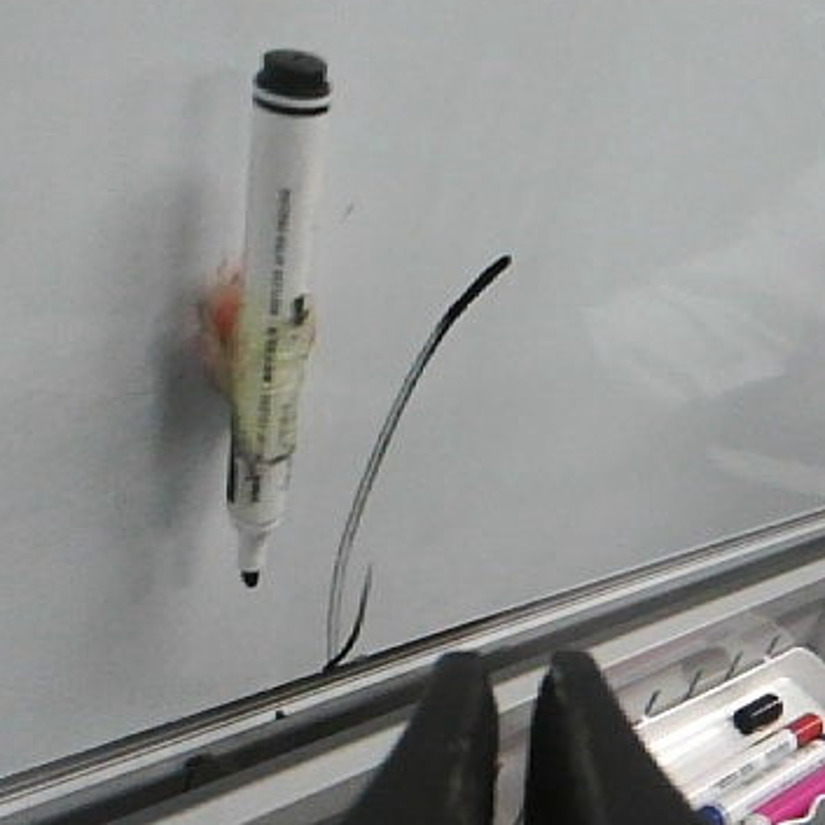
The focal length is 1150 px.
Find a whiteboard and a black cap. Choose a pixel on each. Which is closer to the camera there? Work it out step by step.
Whiteboard: pixel (765, 139), depth ≈ 38.1 cm
Black cap: pixel (293, 73), depth ≈ 22.7 cm
Depths: 22.7 < 38.1
Closer: black cap
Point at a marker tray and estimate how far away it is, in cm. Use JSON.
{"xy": [795, 676], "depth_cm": 71.3}
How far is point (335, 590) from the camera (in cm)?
35.7
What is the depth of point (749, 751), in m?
0.646
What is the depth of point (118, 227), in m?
0.239
